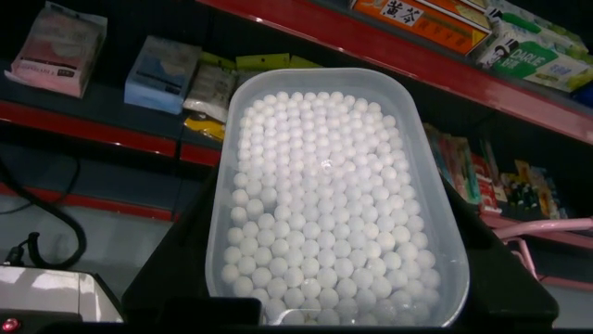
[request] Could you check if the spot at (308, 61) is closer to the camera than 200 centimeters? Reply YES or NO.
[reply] YES
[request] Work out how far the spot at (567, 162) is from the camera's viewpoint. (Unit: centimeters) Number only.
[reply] 112.1
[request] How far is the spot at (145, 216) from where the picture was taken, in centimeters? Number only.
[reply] 106.5
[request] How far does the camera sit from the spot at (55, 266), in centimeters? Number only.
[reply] 93.9
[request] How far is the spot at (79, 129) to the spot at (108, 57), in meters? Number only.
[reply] 0.188
